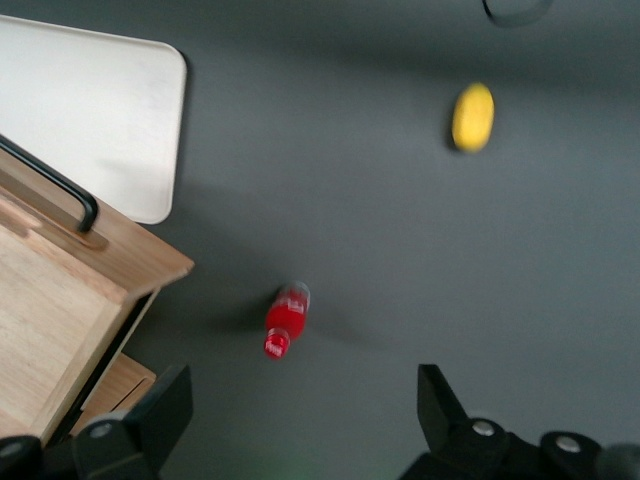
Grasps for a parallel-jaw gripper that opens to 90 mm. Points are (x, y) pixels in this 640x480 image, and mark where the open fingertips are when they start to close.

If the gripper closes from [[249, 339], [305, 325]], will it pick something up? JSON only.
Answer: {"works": true}

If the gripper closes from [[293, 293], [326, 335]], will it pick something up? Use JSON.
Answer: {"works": false, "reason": "misses"}

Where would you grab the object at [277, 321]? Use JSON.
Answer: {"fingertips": [[256, 323], [295, 357]]}

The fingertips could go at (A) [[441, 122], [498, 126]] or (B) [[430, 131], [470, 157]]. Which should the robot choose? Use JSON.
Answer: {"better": "A", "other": "slips"}

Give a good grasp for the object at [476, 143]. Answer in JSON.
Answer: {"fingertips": [[447, 115], [494, 122]]}

